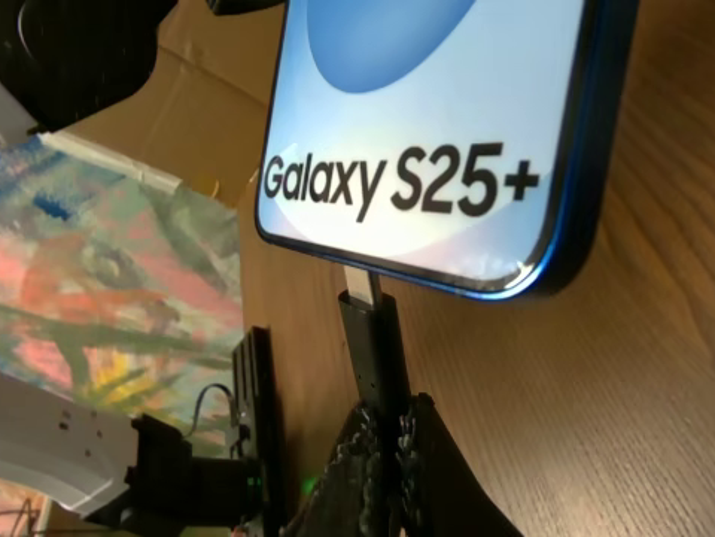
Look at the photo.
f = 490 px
**Question:** Say the depth of the point at <134, 512>. (in cm)
**Answer:** Around 40.0cm.

**Question:** Distance of the point at <5, 58> from the lens? (in cm)
**Answer:** Around 18.5cm.

**Question:** camera to the point at <325, 421> distance pls
(in cm)
**Answer:** Around 47.5cm.

